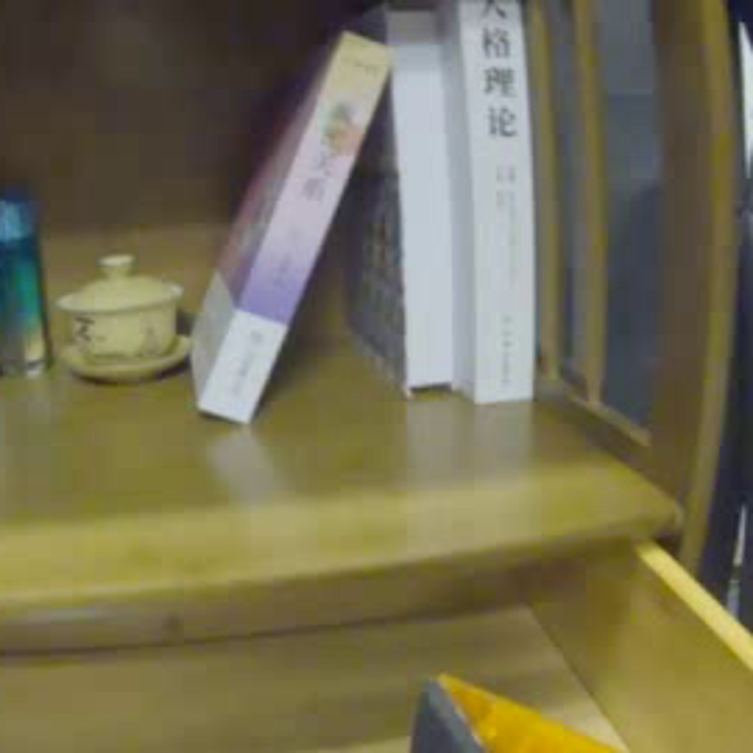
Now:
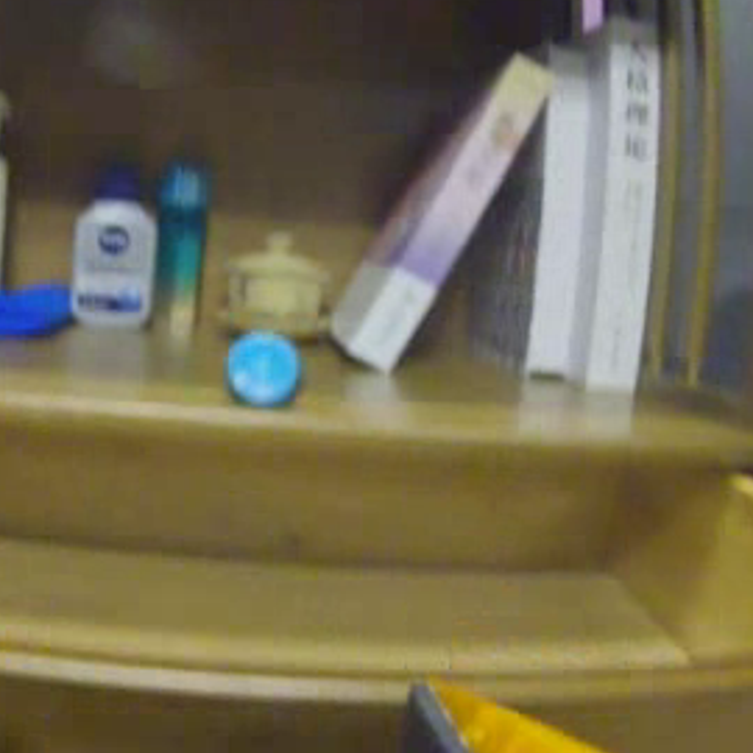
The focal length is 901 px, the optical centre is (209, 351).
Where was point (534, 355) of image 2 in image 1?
[414, 369]
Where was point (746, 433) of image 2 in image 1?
[651, 489]
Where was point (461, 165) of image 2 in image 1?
[296, 176]
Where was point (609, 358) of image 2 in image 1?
[499, 368]
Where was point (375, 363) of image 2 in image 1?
[235, 417]
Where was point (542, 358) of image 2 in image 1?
[424, 372]
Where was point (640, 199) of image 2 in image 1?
[513, 182]
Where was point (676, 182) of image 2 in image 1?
[553, 151]
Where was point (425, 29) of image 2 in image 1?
out of view
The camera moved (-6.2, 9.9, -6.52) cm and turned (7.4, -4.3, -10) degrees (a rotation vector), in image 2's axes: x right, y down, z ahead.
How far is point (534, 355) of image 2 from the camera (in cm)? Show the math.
Match in image 1: (414, 369)
Lens distortion: too large to triangulate
Estimated depth ≈ 55.7 cm
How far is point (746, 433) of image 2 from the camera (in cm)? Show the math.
Match in image 1: (651, 489)
Lens distortion: too large to triangulate
Estimated depth ≈ 38.3 cm
